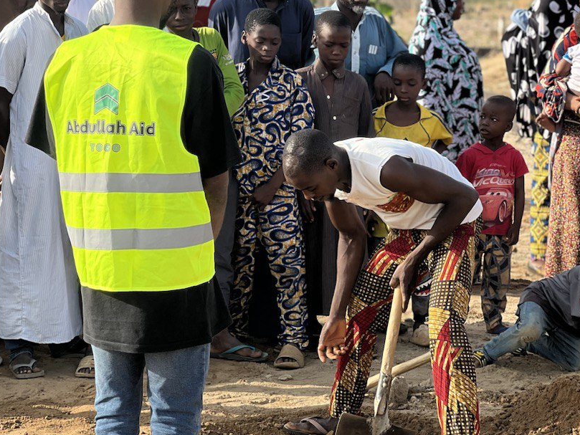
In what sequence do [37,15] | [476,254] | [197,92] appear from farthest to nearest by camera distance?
[476,254] → [37,15] → [197,92]

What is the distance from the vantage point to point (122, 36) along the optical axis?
106 inches

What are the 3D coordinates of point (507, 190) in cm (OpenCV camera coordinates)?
(125, -15, 585)

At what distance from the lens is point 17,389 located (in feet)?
16.4

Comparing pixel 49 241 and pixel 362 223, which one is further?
pixel 49 241

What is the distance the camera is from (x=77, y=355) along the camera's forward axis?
220 inches

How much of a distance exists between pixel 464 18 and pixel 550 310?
33.0 meters

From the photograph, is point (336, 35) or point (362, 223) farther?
point (336, 35)

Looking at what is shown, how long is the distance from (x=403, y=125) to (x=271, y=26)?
98 centimetres

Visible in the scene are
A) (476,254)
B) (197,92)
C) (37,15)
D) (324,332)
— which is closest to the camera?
(197,92)

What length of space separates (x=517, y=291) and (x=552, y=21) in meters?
1.93

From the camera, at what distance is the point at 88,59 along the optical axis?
2.71 metres

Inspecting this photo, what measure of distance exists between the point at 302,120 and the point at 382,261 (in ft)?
4.47

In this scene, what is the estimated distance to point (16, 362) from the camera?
5170mm

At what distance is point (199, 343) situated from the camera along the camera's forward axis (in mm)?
2808

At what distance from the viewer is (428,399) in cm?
498

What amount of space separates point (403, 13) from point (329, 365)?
30083 millimetres

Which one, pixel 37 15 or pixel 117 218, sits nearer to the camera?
pixel 117 218

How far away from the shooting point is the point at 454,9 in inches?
256

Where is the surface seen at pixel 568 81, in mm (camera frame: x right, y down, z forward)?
(1634, -802, 5948)

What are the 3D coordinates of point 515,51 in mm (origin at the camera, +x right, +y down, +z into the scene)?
(1751, -1291, 7824)

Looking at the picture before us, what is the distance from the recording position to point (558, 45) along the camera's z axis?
628 centimetres

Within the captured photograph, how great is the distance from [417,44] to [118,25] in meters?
3.92
